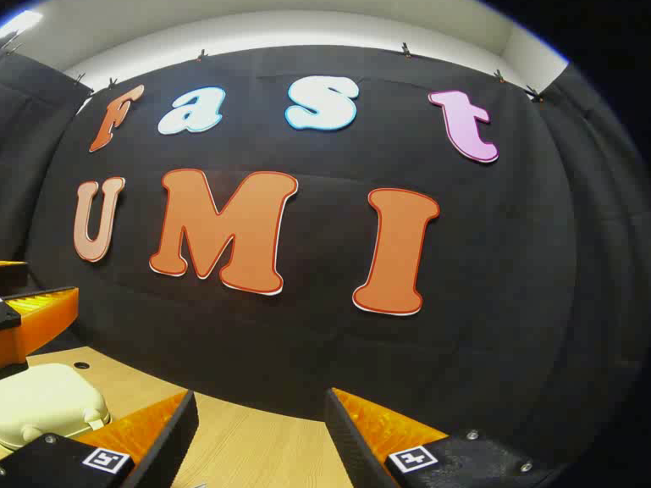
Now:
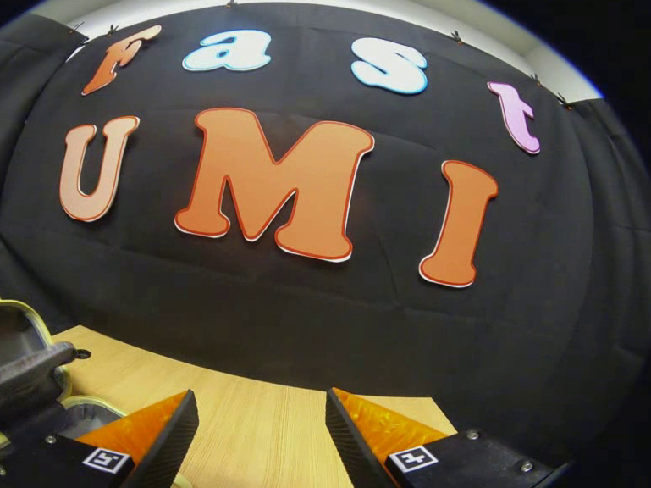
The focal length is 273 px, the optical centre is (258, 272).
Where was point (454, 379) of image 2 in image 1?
[416, 409]
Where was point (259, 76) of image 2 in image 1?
[212, 134]
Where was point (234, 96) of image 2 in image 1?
[192, 155]
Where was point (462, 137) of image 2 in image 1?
[394, 162]
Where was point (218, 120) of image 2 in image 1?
[178, 180]
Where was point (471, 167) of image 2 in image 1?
[404, 191]
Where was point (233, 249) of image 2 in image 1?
[191, 285]
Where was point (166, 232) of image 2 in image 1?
[145, 271]
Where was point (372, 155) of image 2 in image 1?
[297, 197]
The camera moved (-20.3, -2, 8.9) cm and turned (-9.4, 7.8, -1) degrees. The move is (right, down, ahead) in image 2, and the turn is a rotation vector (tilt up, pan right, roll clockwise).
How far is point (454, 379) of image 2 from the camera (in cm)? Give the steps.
In image 1: (416, 409)
Lens distortion: too large to triangulate
Depth ≈ 53.7 cm
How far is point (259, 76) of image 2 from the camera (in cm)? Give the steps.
In image 1: (212, 134)
Lens distortion: too large to triangulate
Depth ≈ 45.4 cm
